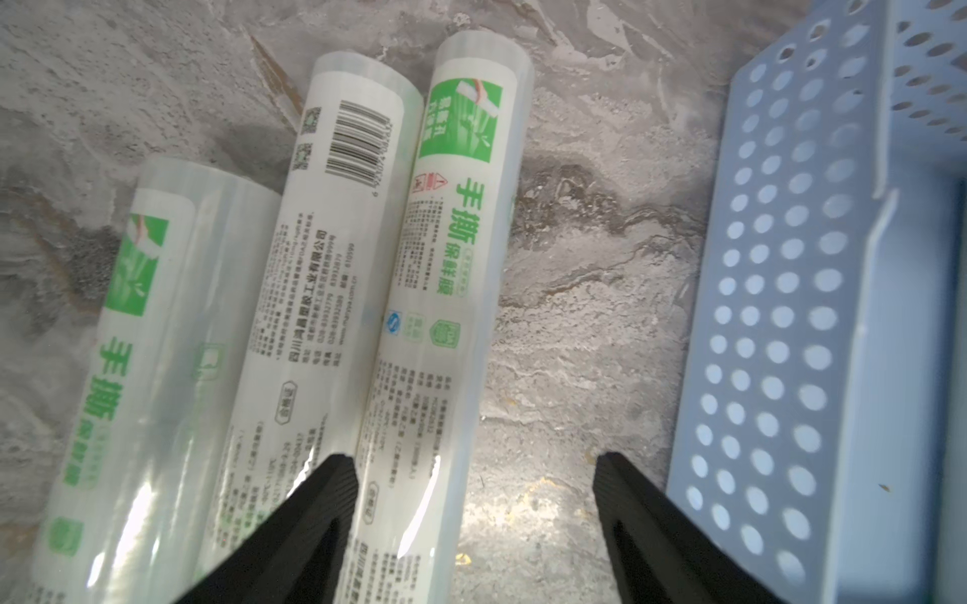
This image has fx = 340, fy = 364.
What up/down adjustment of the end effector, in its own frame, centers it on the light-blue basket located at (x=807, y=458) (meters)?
Move 0.023m down.

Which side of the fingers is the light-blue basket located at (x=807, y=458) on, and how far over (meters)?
About 0.124m to the right, I think.

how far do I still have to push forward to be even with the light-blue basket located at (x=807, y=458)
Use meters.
I'd say 0.023m.

